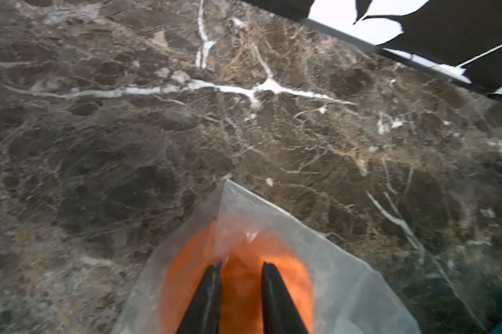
**Move the jaws to point at the zip-top bag at [363, 301]: how far each way?**
Right: 0.10 m and down: 0.11 m.

**What distance along the pointing axis separates the jaws from the zip-top bag at [363, 301]?**
Approx. 0.05 m.

